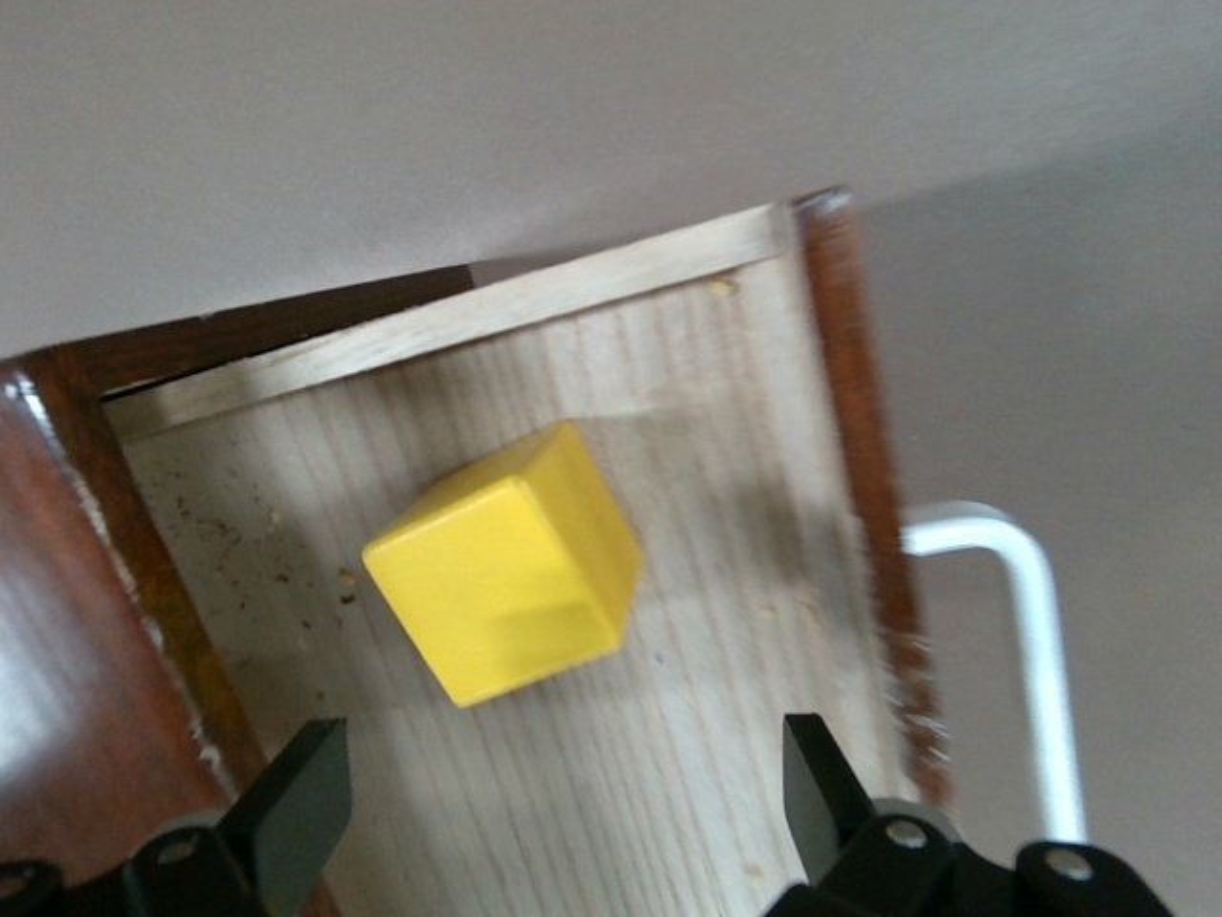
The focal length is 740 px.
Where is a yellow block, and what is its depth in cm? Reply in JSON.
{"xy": [506, 572], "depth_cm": 15.4}
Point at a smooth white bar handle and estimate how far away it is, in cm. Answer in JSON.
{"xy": [944, 526], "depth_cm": 18.5}
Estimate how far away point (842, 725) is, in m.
0.185
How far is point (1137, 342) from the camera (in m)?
0.282
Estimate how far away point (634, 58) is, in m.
0.286
